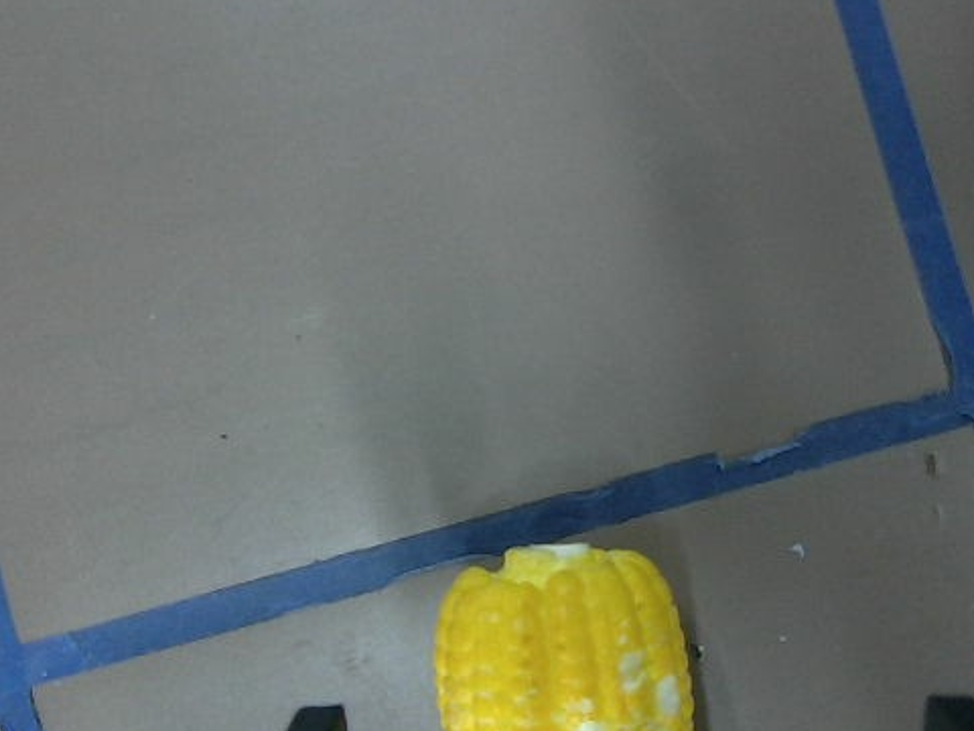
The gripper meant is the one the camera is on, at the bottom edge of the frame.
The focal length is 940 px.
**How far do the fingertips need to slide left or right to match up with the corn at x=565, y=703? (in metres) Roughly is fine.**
Should be 0.01 metres to the left.

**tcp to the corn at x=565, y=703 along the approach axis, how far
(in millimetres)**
Approximately 11 millimetres.

